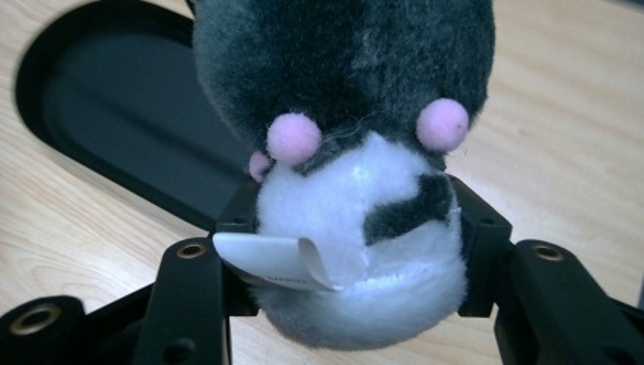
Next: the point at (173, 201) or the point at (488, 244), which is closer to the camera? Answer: the point at (488, 244)
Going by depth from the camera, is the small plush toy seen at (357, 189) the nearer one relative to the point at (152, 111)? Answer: yes
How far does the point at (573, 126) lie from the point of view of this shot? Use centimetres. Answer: 28.3 centimeters
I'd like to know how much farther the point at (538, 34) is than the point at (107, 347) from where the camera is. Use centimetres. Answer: 24.7 centimeters
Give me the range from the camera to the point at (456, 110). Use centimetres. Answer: 6.7 centimeters
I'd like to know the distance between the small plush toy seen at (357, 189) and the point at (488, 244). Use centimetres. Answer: 3.5 centimeters
